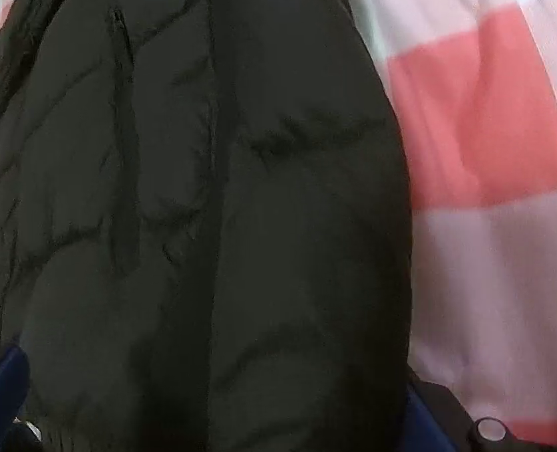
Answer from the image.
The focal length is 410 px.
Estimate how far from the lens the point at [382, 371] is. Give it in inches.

3.8 inches

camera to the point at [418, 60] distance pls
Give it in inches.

4.7 inches

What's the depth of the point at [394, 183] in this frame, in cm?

10.8 centimeters

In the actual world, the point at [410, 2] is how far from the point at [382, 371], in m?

0.114 meters

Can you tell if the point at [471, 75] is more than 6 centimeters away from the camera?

yes

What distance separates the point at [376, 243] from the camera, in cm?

10.7 centimeters

